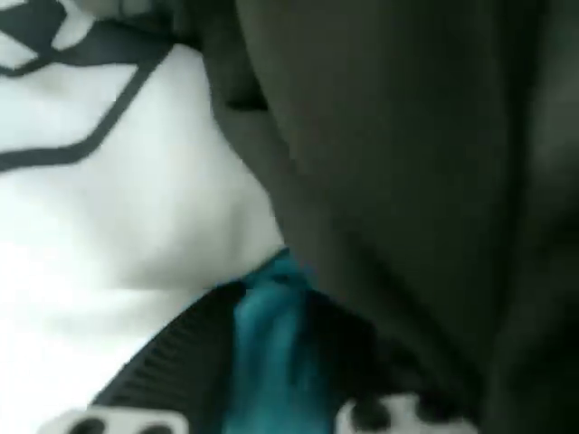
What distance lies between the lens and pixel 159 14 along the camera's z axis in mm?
123

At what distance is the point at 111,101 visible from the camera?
128 millimetres

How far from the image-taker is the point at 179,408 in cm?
8.1

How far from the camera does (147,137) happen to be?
0.426 feet

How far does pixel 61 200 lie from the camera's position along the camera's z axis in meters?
0.136

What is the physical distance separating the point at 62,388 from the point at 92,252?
0.055m

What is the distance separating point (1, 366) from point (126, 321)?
5.2cm

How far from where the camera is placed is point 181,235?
13.6 centimetres

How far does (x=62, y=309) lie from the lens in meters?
0.144

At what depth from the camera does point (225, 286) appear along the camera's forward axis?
0.125m

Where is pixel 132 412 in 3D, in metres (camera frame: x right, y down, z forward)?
(-0.028, 0.035, 0.074)

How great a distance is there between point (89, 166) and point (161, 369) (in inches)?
2.98

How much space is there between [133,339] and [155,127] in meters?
0.074

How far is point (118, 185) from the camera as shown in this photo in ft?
0.438

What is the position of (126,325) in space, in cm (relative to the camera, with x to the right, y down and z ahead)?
(-5.7, 3.8, 14.4)

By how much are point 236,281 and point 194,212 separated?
0.027 meters

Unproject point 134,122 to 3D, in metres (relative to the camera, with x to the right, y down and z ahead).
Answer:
(-0.049, -0.030, 0.129)
